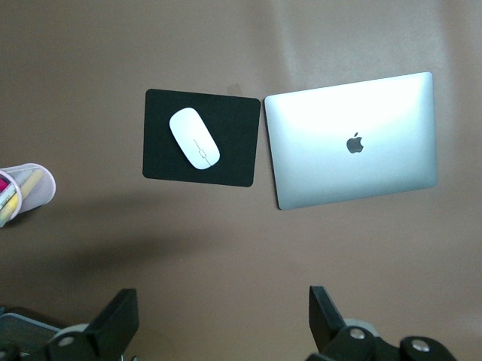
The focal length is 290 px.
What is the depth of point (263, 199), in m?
0.55
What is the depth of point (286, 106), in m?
0.52
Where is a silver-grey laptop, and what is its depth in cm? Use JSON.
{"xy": [355, 141], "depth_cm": 53.0}
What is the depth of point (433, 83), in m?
0.52
